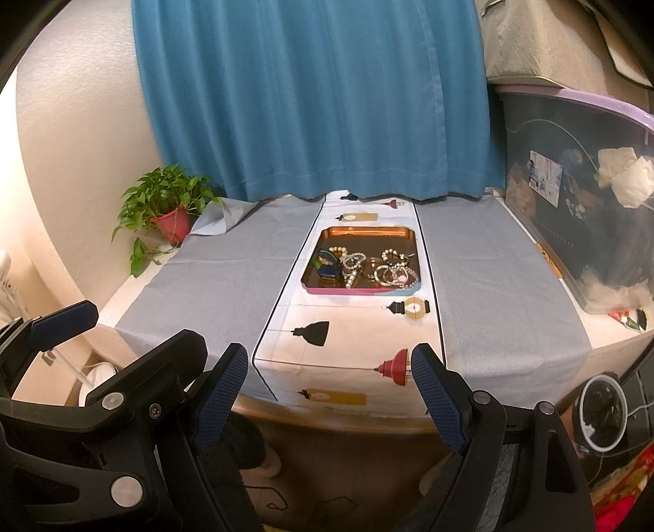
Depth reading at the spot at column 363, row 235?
688 millimetres
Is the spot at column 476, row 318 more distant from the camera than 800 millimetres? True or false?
False
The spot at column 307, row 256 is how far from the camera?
644 millimetres
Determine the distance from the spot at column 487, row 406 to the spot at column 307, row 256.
594 millimetres
